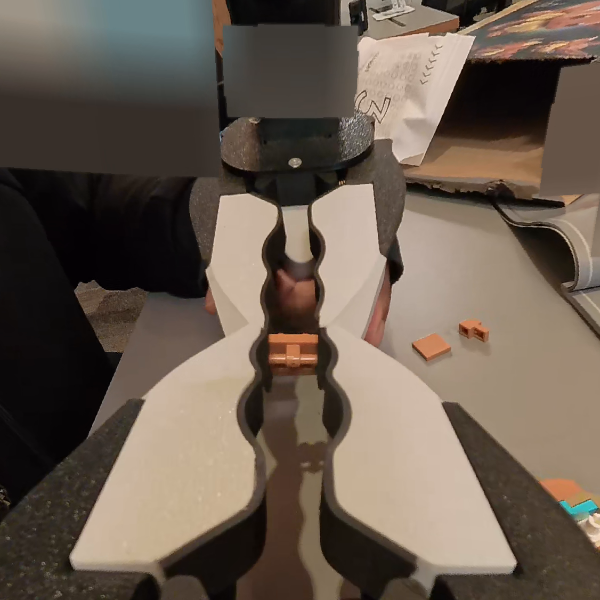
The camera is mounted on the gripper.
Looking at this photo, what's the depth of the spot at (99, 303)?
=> Maybe 202.4 cm.
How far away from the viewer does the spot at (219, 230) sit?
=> 18.5 cm.
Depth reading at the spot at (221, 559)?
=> 6.4 cm.
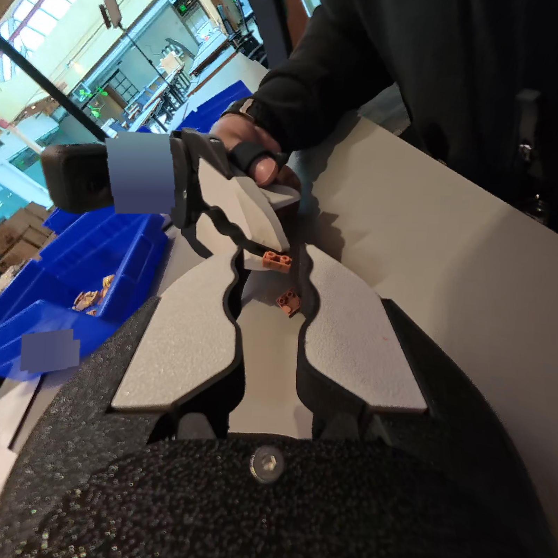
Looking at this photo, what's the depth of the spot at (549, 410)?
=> Maybe 11.5 cm.
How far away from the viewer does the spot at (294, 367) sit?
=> 19.0 cm.
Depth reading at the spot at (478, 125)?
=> 16.2 cm.
